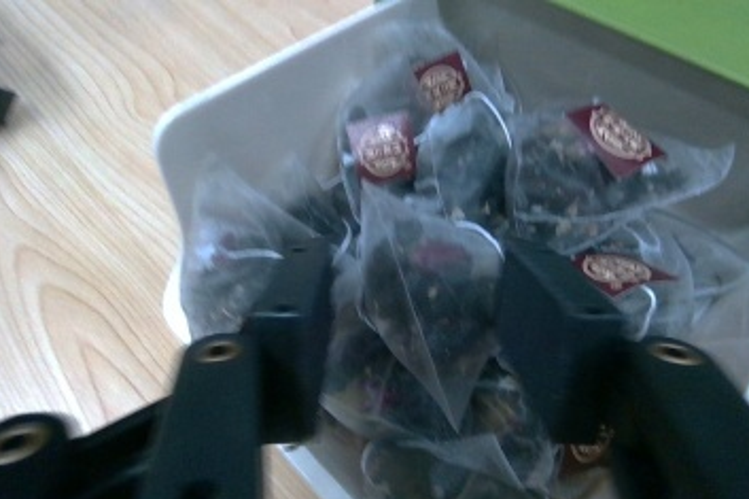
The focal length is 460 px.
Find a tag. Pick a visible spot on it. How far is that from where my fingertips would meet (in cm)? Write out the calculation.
Where the fingertips would meet: pixel (407, 281), depth ≈ 11.2 cm
Tag: pixel (624, 149), depth ≈ 10.6 cm
Ahead = object depth - fingertip depth = 10.6 - 11.2 = -0.6 cm
Right of the fingertips ≈ 5.0 cm
Down from the fingertips ≈ -3.1 cm
Distance = √(ahead² + right² + down²) = √((-0.6)² + 5.0² + (-3.1)²) = 5.9 cm
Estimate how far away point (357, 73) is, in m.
0.152
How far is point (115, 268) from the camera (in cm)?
21.7
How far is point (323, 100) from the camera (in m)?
0.151
